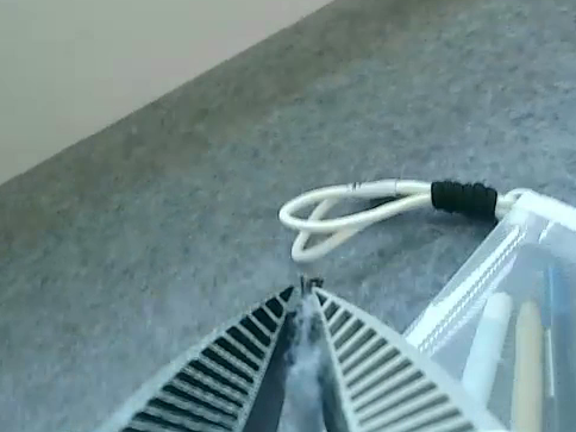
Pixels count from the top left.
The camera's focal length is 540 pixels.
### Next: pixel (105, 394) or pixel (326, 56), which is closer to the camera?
pixel (105, 394)

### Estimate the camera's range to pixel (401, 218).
0.293m

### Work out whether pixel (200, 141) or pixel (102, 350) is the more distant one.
pixel (200, 141)

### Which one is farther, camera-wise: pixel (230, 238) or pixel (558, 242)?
pixel (230, 238)

